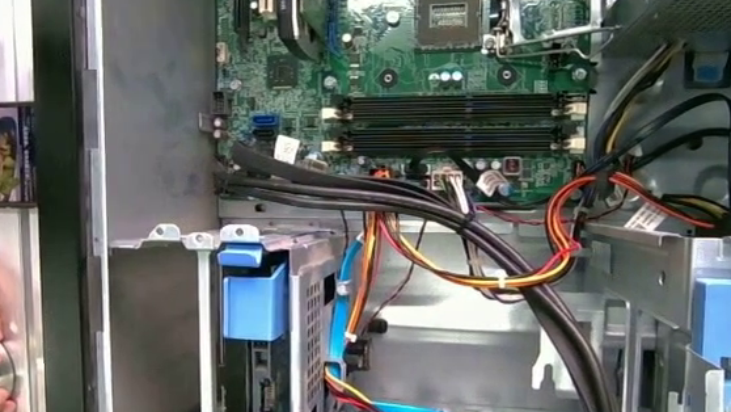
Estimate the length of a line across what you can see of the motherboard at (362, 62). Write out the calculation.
Physical span ≈ 24.3 cm
Endpoints: (216, 62), (588, 62)
Span in the image = 588 - 216 = 372 px
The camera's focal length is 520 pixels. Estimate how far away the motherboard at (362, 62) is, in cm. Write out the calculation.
Depth = focal length · physical span / span in the image = 520 · 24.3 / 372 = 34.0 cm
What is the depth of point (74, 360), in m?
0.214
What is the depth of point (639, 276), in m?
0.232
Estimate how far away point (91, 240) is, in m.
0.215
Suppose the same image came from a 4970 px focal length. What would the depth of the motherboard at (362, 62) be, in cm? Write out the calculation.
Depth = focal length · physical span / span in the image = 4970 · 24.3 / 372 = 324.7 cm
